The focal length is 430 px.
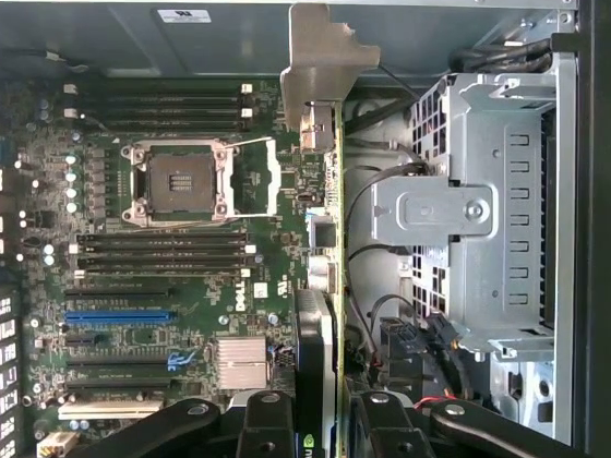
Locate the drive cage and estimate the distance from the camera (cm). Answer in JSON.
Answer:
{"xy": [472, 209], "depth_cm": 30.6}

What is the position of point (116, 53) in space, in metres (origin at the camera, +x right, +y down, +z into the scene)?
(-0.146, -0.135, 0.328)

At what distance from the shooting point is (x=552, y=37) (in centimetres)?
24.3

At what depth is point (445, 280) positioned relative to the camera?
0.311 m

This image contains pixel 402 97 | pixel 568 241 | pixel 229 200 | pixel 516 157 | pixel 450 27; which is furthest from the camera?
pixel 402 97

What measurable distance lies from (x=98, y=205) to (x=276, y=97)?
0.181 meters

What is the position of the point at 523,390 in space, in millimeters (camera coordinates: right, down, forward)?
(149, 111, 293)

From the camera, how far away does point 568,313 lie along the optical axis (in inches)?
9.49

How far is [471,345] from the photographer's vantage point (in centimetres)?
26.4

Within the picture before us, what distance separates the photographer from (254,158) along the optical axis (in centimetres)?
37.7

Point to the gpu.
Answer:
(328, 286)

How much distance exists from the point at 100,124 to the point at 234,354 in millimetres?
231

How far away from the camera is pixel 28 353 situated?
369 millimetres

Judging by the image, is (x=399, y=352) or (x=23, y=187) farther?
(x=23, y=187)

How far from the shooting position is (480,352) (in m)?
0.252

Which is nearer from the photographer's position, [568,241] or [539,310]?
[568,241]

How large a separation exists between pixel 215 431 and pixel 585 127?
9.81 inches

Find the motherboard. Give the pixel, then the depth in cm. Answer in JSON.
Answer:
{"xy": [168, 254], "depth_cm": 37.1}

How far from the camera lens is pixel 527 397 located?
0.287 m

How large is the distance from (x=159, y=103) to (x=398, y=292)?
10.78 inches
